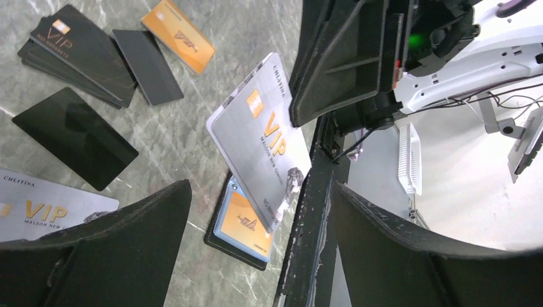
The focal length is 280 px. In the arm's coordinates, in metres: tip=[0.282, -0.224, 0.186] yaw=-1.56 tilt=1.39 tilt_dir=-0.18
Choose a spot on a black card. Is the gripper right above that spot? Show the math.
Black card: pixel (61, 121)
Going straight down, the gripper lands at: (259, 187)
Gap right in the image ≈ -0.080 m
Gap up in the image ≈ 0.076 m
Image right, in the arm's axes = (cos(yaw), sin(yaw)) = (cos(-1.56), sin(-1.56)) = (0.011, -1.000)
Image up, in the arm's axes = (-sin(yaw), cos(yaw)) = (1.000, 0.011)
Move = gap right · image right + gap up · image up = -0.080 · (0.011, -1.000) + 0.076 · (1.000, 0.011) = (0.075, 0.081) m
Goal = tip + move = (0.282, -0.224) + (0.075, 0.081) = (0.357, -0.143) m
Distance to move = √(0.075² + 0.081²) = 0.110 m
Lined up (within 0.02 m)? 0.110 ≥ 0.02, so no
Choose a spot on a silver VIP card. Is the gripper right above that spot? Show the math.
Silver VIP card: pixel (259, 141)
Going straight down, the gripper lands at: (259, 187)
Gap right in the image ≈ -0.017 m
Gap up in the image ≈ 0.015 m
Image right, in the arm's axes = (cos(yaw), sin(yaw)) = (cos(-1.56), sin(-1.56)) = (0.011, -1.000)
Image up, in the arm's axes = (-sin(yaw), cos(yaw)) = (1.000, 0.011)
Move = gap right · image right + gap up · image up = -0.017 · (0.011, -1.000) + 0.015 · (1.000, 0.011) = (0.015, 0.017) m
Goal = tip + move = (0.282, -0.224) + (0.015, 0.017) = (0.297, -0.207) m
Distance to move = √(0.015² + 0.017²) = 0.023 m
Lined up (within 0.02 m)? 0.023 ≥ 0.02, so no
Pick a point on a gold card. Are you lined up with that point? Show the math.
Gold card: pixel (166, 22)
Going straight down, the gripper lands at: (259, 187)
Gap right in the image ≈ -0.018 m
Gap up in the image ≈ 0.239 m
Image right, in the arm's axes = (cos(yaw), sin(yaw)) = (cos(-1.56), sin(-1.56)) = (0.011, -1.000)
Image up, in the arm's axes = (-sin(yaw), cos(yaw)) = (1.000, 0.011)
Move = gap right · image right + gap up · image up = -0.018 · (0.011, -1.000) + 0.239 · (1.000, 0.011) = (0.239, 0.021) m
Goal = tip + move = (0.282, -0.224) + (0.239, 0.021) = (0.521, -0.203) m
Distance to move = √(0.239² + 0.021²) = 0.240 m
Lined up (within 0.02 m)? 0.240 ≥ 0.02, so no
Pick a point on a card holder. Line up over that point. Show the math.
Card holder: pixel (214, 241)
Going straight down, the gripper lands at: (259, 187)
Gap right in the image ≈ 0.090 m (measured parallel to the ground, though from here the point appears left of the landing spot)
Gap up in the image ≈ -0.007 m
Image right, in the arm's axes = (cos(yaw), sin(yaw)) = (cos(-1.56), sin(-1.56)) = (0.011, -1.000)
Image up, in the arm's axes = (-sin(yaw), cos(yaw)) = (1.000, 0.011)
Move = gap right · image right + gap up · image up = 0.090 · (0.011, -1.000) + (-0.007) · (1.000, 0.011) = (-0.006, -0.090) m
Goal = tip + move = (0.282, -0.224) + (-0.006, -0.090) = (0.276, -0.314) m
Distance to move = √((-0.006)² + (-0.090)²) = 0.090 m
Already lined up (within 0.02 m)? 0.090 ≥ 0.02, so no
